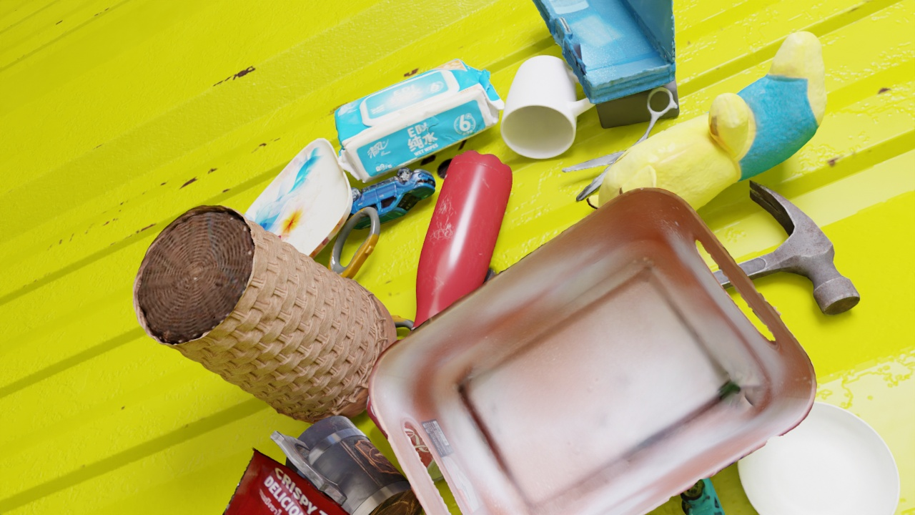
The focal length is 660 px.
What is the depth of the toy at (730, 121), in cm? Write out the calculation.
Edges: (591, 205), (820, 42)
True span ≈ 25.3 cm
Span in the image = sqrt((820 - 591)^2 + (205 - 42)^2) = 281 px
Depth = focal length * true span / span in the image = 660 * 25.3 / 281 = 59.4 cm
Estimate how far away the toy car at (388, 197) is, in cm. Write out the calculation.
Edges: (350, 213), (434, 179)
True span ≈ 10.6 cm
Span in the image = sqrt((434 - 350)^2 + (213 - 179)^2) = 91 px
Depth = focal length * true span / span in the image = 660 * 10.6 / 91 = 76.9 cm
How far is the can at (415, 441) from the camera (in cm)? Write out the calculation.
Edges: (366, 405), (442, 475)
True span ≈ 9.6 cm
Span in the image = sqrt((442 - 366)^2 + (475 - 405)^2) = 103 px
Depth = focal length * true span / span in the image = 660 * 9.6 / 103 = 61.5 cm
